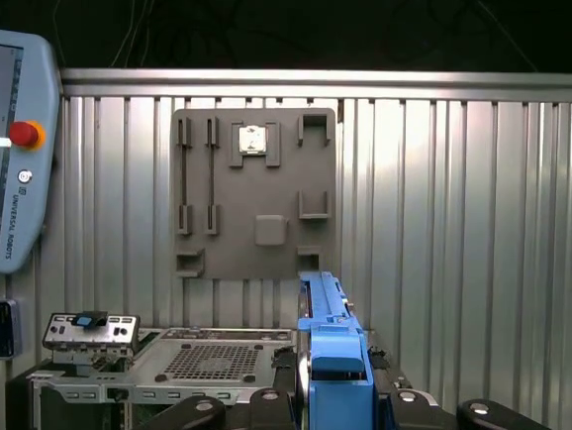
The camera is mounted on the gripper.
Q1. How far away does the teach pendant at 8,145 sit from the point where this was shot (cm)? Number only.
A1. 48.6

Q2. How far away does the spot at 94,350 sit from the point where this was shot (cm)? Number only.
A2. 39.1

Q3. How far away does the spot at 19,93 sit from the point where this was shot (cm)? Number only.
A3. 48.2

Q4. How far away does the spot at 230,316 sit from the point where this was shot (cm)? Number only.
A4. 51.5

Q5. How far away does the spot at 348,268 sit from the point where this was shot (cm)? Number only.
A5. 50.9

Q6. How far away does the spot at 104,182 sit from the point where this was shot (cm)? Number only.
A6. 51.8

